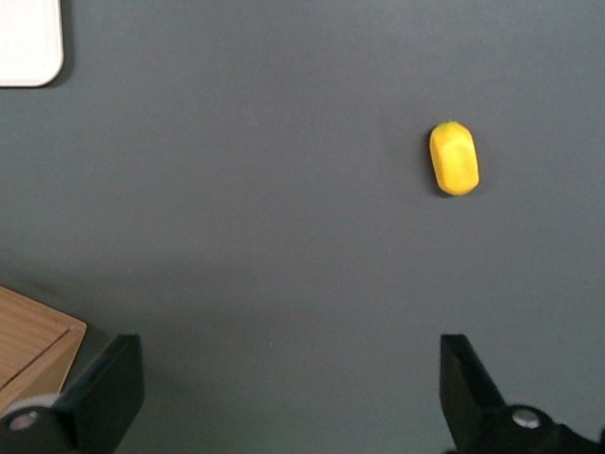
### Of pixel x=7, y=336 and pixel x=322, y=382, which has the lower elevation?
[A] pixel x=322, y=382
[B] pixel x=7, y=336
A

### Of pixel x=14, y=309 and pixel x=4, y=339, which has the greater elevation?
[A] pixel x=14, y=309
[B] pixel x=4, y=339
B

